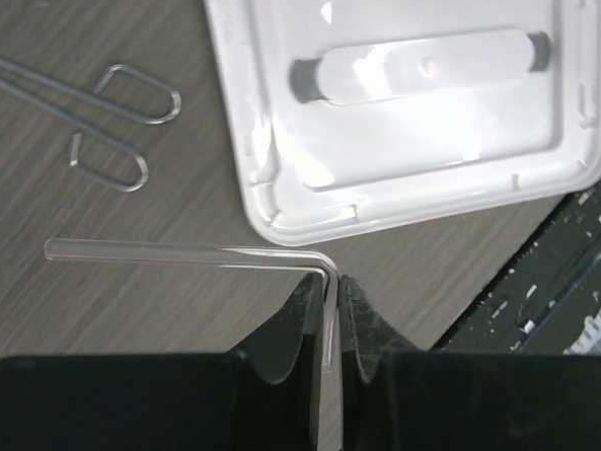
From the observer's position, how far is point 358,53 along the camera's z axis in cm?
29.9

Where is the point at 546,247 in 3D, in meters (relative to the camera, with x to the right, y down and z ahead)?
(0.213, 0.019, 0.361)

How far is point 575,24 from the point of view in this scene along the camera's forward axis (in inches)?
12.38

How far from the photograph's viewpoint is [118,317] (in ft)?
1.044

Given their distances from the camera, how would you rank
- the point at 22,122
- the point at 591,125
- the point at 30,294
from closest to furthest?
the point at 22,122 < the point at 30,294 < the point at 591,125

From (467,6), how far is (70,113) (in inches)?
10.93

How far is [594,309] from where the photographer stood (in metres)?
0.381

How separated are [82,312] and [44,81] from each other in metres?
0.152

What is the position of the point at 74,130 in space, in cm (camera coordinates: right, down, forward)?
(-14.2, -6.0, 28.7)

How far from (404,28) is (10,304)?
1.071ft

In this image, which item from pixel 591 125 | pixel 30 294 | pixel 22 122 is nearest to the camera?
pixel 22 122

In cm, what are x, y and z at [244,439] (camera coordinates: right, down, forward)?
(-0.6, 2.3, 4.7)

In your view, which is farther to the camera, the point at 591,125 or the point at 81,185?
the point at 591,125

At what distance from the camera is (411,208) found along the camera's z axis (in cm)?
32.6

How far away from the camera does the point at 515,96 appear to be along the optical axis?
0.323 meters

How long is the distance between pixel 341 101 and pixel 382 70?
3.7cm

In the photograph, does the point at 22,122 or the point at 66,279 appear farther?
the point at 66,279

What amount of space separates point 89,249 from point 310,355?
10.15 inches

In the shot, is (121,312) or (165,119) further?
(121,312)

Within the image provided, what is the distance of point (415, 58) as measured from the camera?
306mm

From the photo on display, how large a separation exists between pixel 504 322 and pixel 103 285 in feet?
1.056

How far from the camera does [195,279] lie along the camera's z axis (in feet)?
1.052

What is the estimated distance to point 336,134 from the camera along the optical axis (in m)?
0.309
